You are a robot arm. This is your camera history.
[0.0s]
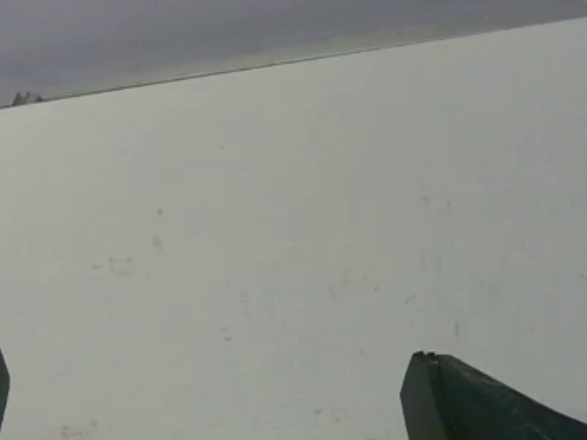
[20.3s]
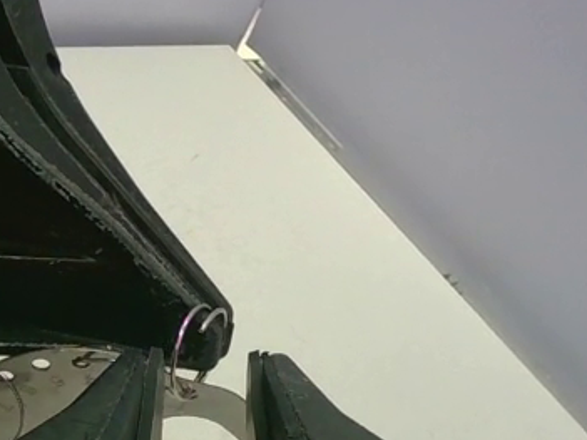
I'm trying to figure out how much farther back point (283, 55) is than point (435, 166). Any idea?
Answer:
around 13.0 centimeters
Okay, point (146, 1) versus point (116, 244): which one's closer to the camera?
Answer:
point (116, 244)
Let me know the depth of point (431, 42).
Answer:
around 81.9 centimeters
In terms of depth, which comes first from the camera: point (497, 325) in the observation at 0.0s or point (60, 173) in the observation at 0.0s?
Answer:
point (497, 325) in the observation at 0.0s
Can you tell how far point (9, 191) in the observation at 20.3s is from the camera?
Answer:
around 15.8 centimeters
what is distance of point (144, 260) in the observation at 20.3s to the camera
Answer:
around 16.1 centimeters
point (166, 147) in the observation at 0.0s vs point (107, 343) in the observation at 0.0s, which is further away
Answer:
point (166, 147) in the observation at 0.0s
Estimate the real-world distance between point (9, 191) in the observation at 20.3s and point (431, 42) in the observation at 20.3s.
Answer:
around 71.8 centimeters
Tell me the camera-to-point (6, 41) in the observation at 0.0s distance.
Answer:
around 72.0 centimeters
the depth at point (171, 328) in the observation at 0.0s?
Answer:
around 51.7 centimeters
